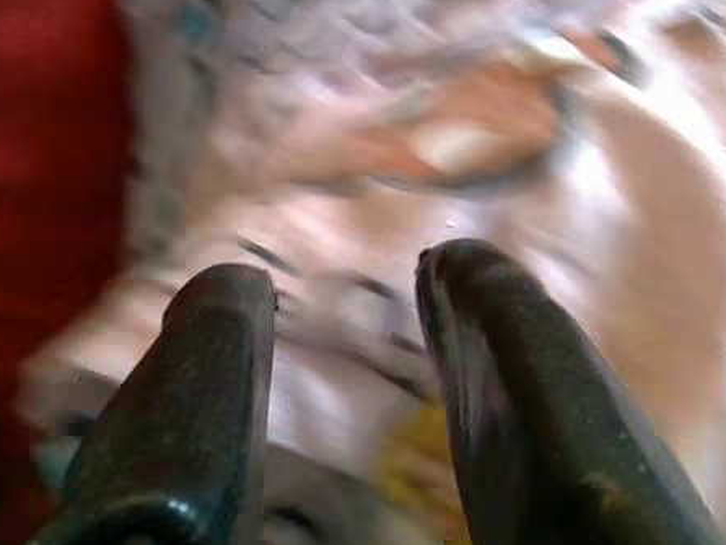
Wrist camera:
> Pixel (445, 296) nearer to the lens than pixel (388, 236)?
A: Yes B: No
A
> The quilt at (505, 160) nearer to the lens than pixel (129, 41)?
A: No B: Yes
B
> Pixel (220, 280) nearer to the lens than pixel (396, 155)?
A: Yes B: No
A
> Pixel (450, 191) nearer to the lens than pixel (205, 319)?
A: Yes B: No
B
